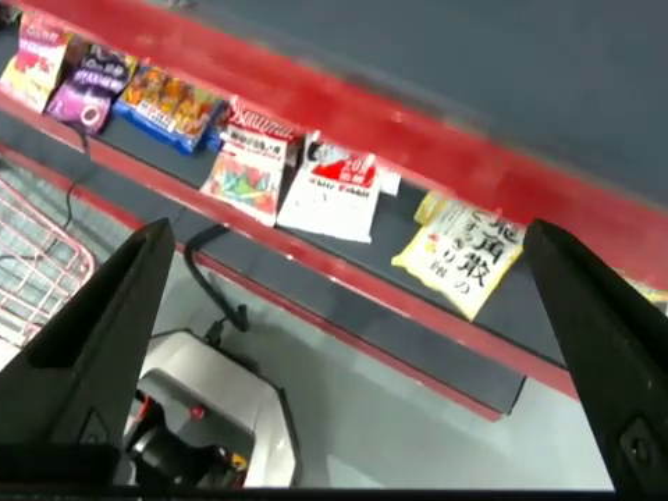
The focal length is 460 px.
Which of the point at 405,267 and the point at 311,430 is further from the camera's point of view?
the point at 311,430

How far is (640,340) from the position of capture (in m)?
0.090

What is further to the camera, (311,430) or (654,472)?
(311,430)

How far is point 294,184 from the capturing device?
25.94 inches

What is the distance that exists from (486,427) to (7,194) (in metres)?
1.398

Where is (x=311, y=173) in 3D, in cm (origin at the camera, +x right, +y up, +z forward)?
(-3.2, 10.9, 65.1)

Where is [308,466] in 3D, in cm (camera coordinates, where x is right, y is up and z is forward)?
(-6.1, -52.4, 110.4)

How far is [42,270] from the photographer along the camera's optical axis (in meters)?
1.211

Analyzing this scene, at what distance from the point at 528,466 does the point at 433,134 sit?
3.499 ft

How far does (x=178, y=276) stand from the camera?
1.198 meters

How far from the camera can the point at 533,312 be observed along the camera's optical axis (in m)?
0.622

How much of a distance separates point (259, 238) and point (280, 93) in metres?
0.448

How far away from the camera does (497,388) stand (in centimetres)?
98.6

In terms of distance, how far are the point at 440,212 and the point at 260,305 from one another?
2.123 feet

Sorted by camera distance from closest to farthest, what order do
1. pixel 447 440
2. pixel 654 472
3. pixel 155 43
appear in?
pixel 654 472
pixel 155 43
pixel 447 440

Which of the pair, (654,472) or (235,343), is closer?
(654,472)

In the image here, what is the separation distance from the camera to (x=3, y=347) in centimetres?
111.3

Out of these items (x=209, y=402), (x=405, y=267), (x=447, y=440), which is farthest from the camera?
(x=447, y=440)

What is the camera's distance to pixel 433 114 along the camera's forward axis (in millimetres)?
238

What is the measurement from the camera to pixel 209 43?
0.877 ft

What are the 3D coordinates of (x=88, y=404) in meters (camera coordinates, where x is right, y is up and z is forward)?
(-0.042, -0.027, 0.077)

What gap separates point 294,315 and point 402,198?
572 mm

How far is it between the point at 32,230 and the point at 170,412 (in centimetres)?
70.9
